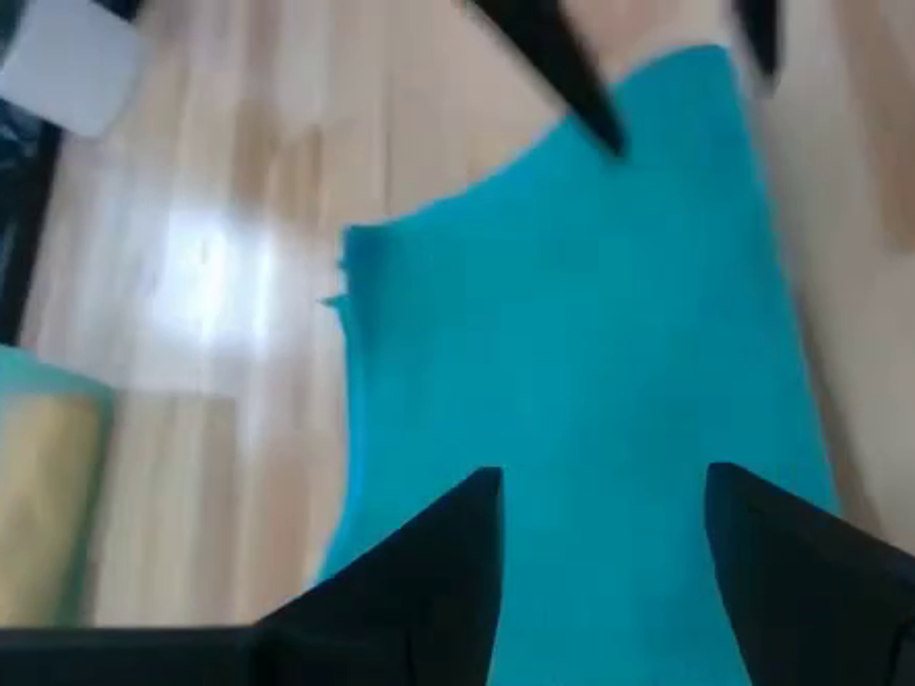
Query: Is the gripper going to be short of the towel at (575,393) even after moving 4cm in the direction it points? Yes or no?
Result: yes
